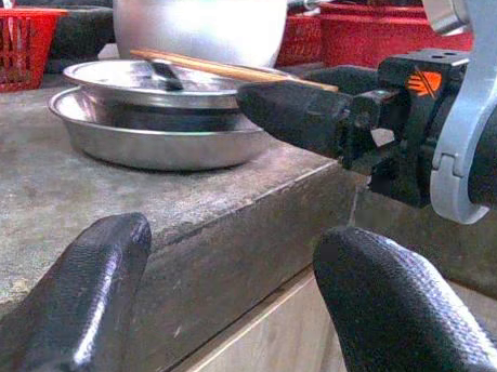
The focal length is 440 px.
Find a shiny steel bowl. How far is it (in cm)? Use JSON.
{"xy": [132, 148], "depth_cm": 25.9}
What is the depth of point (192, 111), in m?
0.252
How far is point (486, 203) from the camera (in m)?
0.157
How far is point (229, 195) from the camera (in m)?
0.250
